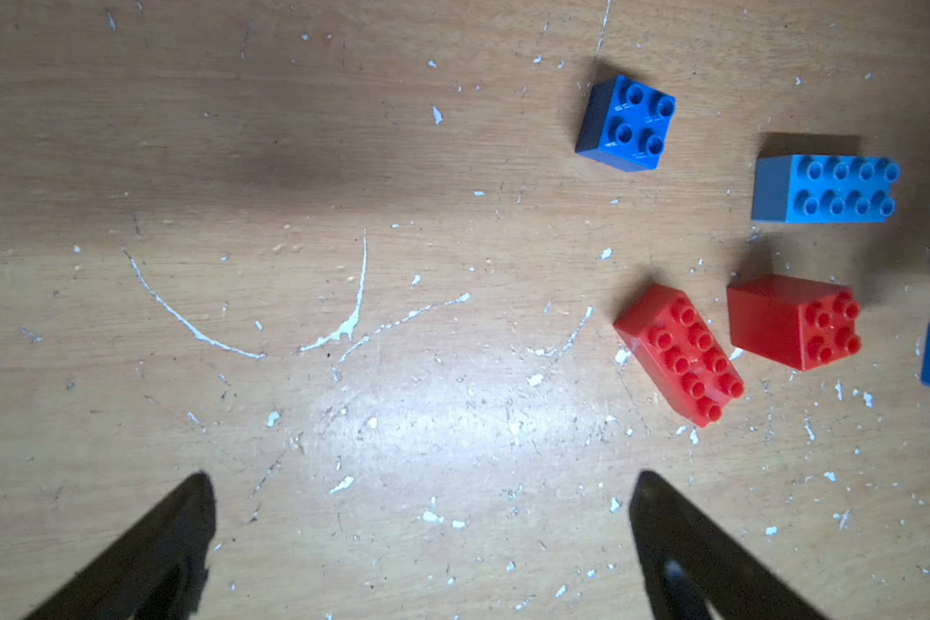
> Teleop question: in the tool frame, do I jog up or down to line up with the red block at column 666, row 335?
down
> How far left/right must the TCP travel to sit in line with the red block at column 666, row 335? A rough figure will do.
right by 13 centimetres
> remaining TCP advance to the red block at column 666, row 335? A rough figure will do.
approx. 11 centimetres
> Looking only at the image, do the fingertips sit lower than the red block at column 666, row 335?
yes
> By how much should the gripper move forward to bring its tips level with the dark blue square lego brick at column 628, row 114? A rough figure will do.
approx. 14 centimetres
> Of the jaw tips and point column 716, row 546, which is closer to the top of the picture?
the jaw tips
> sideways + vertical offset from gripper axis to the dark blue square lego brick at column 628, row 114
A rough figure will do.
right by 10 centimetres, then up by 5 centimetres
